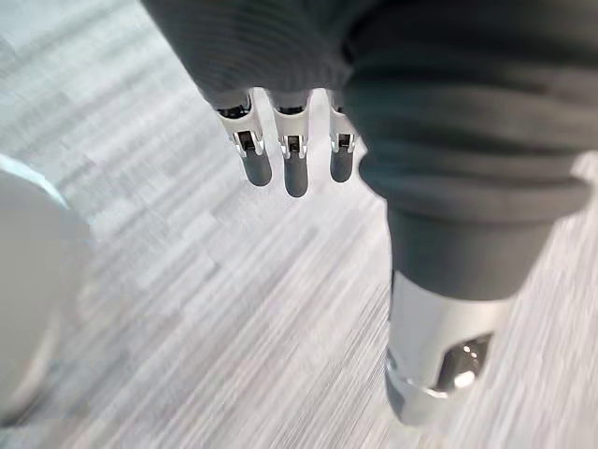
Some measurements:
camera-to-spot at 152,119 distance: 20.8 inches
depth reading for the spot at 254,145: 6.0 inches
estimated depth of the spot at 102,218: 18.8 inches
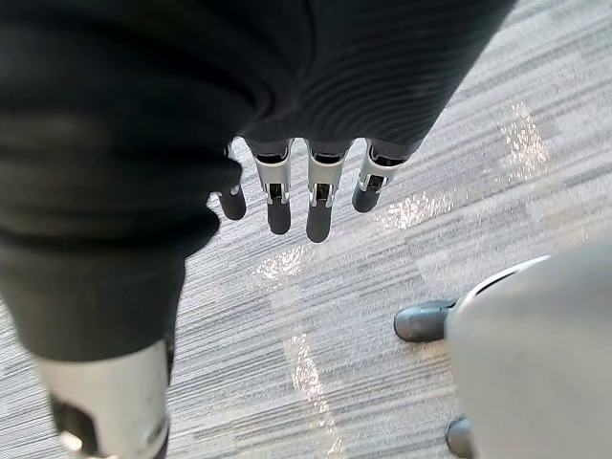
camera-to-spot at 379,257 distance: 22.0 inches
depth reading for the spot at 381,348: 21.1 inches
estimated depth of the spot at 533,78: 20.9 inches
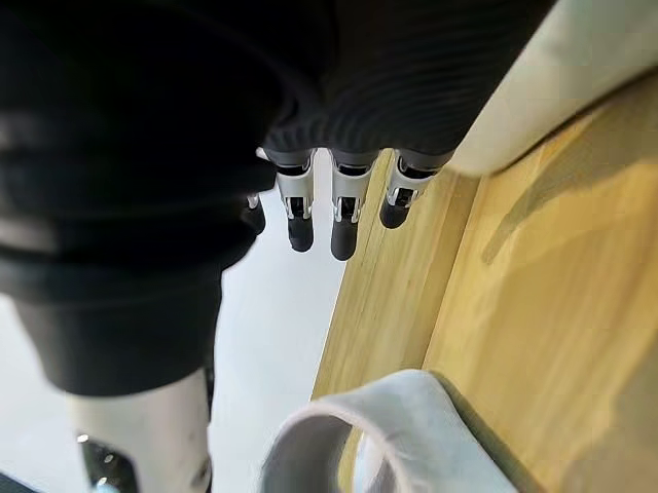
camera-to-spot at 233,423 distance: 14.0 inches
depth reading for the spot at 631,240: 3.4 inches
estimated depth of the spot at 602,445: 3.0 inches
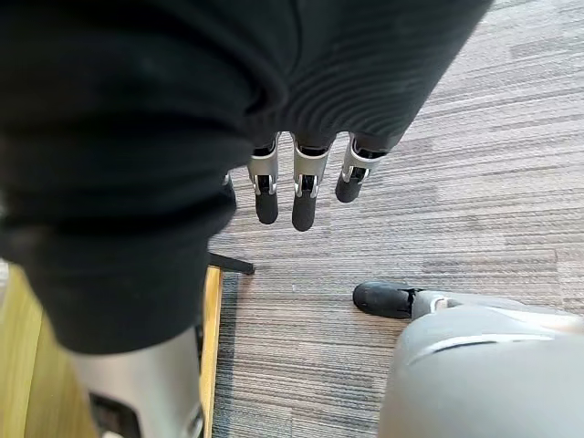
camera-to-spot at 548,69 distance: 20.0 inches
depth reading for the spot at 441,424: 3.8 inches
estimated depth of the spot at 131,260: 1.9 inches
